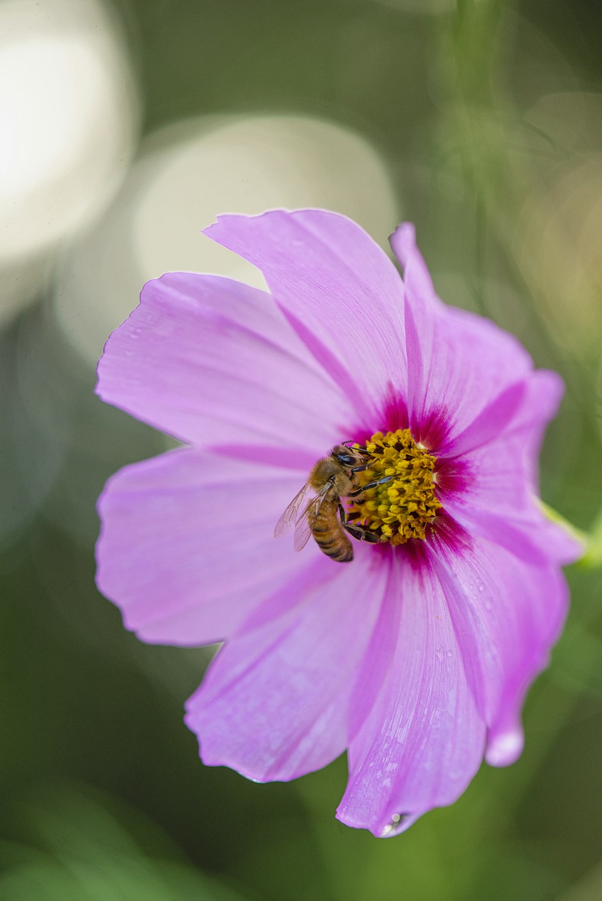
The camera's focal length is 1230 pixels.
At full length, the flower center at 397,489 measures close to 0.012 m.
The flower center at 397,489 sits 0.128 m from the camera.
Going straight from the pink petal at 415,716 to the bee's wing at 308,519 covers 0.025 m.
